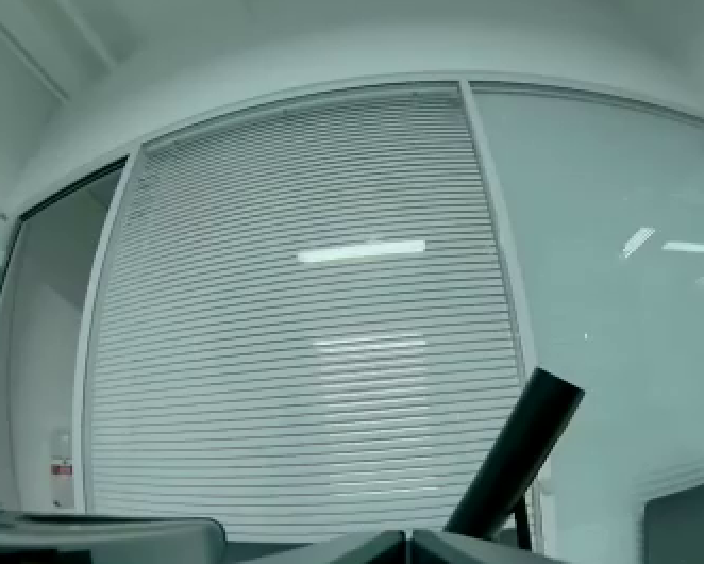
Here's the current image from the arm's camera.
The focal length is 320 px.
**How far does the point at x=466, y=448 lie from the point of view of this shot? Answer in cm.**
It's about 57.6 centimetres away.

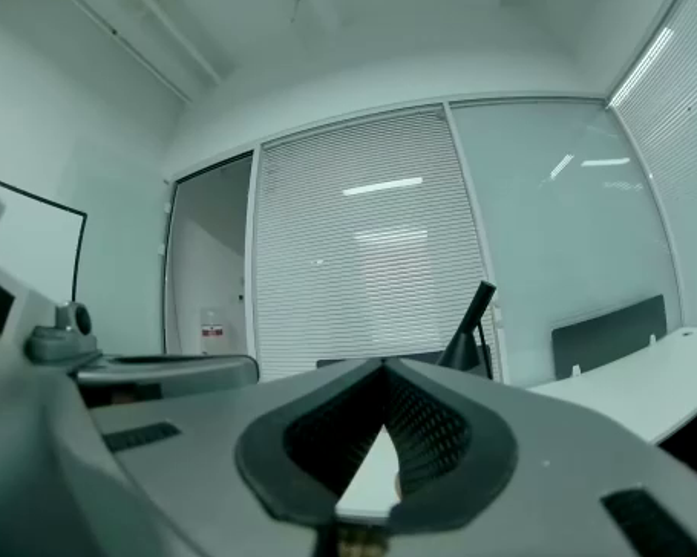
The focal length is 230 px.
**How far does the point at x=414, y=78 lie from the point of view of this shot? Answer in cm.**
It's about 111.1 centimetres away.

